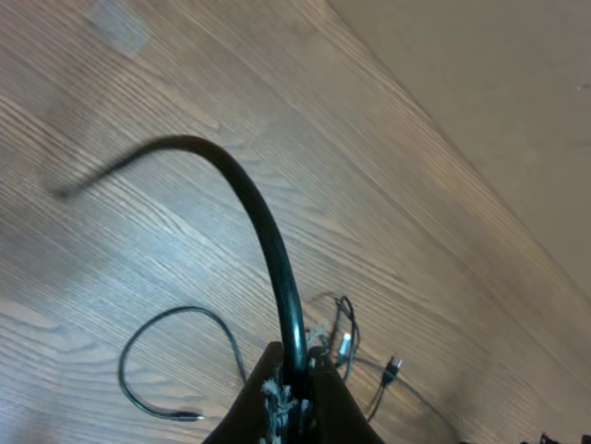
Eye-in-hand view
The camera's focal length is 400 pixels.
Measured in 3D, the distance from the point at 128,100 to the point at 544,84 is 518 millimeters.
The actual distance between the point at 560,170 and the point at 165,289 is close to 613 millimeters.
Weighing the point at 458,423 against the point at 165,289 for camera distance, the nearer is the point at 165,289.
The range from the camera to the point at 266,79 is 531 millimeters.
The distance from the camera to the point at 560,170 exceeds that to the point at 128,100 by 172 millimeters.
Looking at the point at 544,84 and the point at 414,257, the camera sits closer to the point at 544,84.
